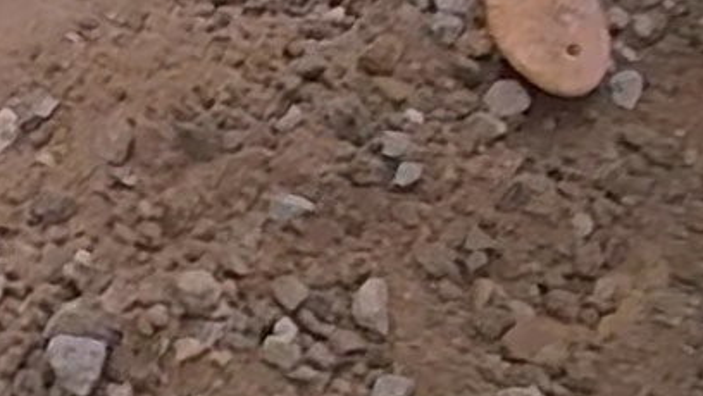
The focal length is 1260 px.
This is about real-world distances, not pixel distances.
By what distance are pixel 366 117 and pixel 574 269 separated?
19.4cm

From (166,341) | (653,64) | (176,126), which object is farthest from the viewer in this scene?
(653,64)

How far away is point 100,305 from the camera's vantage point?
83.5 cm

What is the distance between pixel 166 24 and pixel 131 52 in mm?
41

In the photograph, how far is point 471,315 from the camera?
0.912 metres

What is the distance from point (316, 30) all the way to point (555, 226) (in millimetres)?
269

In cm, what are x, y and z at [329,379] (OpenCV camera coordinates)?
(-1.5, 12.5, 87.1)

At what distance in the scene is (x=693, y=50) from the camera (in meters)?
1.100

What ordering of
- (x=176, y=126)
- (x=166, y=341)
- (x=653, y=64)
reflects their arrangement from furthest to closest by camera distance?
(x=653, y=64)
(x=176, y=126)
(x=166, y=341)

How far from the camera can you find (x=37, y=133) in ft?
3.293

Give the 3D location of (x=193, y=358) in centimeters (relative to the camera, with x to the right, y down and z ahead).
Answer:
(-10.4, 10.6, 83.1)

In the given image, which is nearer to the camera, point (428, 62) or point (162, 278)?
point (162, 278)

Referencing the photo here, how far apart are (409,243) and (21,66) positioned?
37.8 centimetres

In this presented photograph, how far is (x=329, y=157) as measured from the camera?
0.932m

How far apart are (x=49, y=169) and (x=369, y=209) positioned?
25.5 centimetres

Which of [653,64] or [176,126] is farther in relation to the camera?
[653,64]

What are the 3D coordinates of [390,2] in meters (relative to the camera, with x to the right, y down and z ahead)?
(0.033, -0.165, 1.060)

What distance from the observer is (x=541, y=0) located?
102.4cm

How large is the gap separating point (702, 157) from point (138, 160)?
1.484ft

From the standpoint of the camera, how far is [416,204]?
947 millimetres

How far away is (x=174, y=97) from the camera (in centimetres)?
94.3

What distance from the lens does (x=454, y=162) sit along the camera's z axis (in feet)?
3.208

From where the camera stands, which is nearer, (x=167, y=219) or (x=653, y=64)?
(x=167, y=219)
